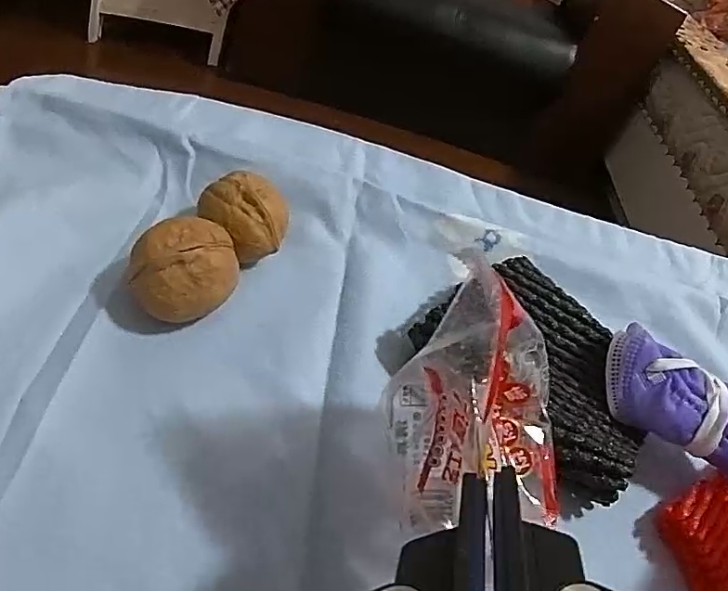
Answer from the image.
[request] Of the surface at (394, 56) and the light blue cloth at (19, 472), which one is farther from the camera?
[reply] The surface at (394, 56)
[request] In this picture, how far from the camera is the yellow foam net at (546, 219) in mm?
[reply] I don't see any yellow foam net in this image.
